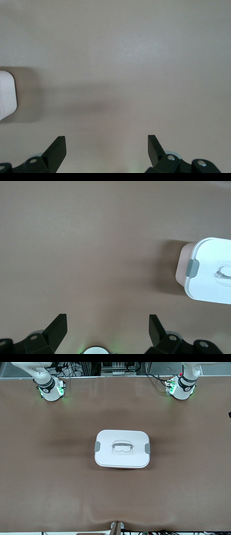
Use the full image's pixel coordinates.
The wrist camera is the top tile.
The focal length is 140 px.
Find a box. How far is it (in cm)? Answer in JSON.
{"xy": [6, 95], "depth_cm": 54.7}
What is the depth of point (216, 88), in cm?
61.1
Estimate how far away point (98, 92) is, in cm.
62.3
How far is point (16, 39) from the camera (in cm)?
58.7
